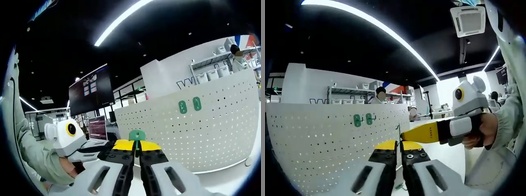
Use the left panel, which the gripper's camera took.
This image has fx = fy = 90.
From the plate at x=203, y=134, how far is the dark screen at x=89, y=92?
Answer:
81.7 centimetres
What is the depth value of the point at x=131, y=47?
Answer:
225.4 centimetres
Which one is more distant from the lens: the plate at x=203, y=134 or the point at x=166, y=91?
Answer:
The point at x=166, y=91
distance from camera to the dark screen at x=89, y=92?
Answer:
68.9 centimetres
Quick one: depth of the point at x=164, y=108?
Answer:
30.0 centimetres
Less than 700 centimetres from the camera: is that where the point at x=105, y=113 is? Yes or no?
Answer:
Yes
